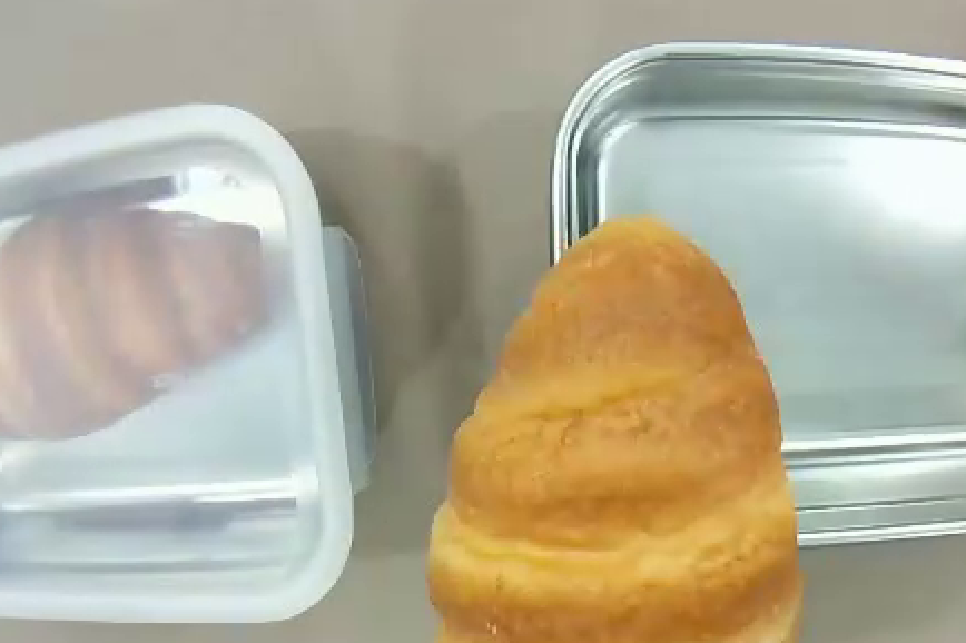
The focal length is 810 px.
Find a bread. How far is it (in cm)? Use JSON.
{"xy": [615, 561], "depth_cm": 10.0}
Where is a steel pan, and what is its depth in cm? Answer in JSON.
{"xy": [891, 270], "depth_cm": 24.4}
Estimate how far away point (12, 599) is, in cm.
19.4
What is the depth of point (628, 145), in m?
0.227
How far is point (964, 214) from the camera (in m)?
0.239
